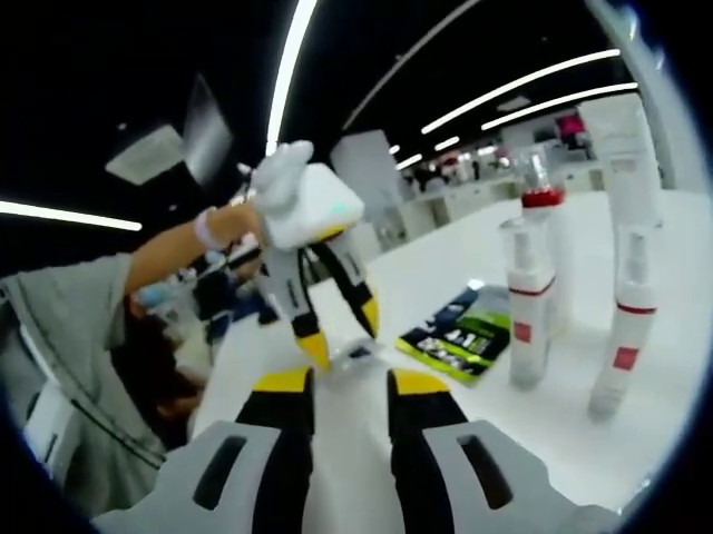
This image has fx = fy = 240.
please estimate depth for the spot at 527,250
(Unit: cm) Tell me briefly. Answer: It's about 10.3 cm away.
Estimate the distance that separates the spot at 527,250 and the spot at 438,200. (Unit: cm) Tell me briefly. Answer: Best guess: 344.3 cm.
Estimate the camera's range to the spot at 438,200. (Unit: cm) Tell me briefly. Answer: The spot at 438,200 sits about 320.4 cm away.
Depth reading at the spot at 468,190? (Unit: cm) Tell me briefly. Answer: I'd say 250.9 cm.
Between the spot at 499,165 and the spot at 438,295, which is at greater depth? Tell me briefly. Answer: The more distant is the spot at 499,165.
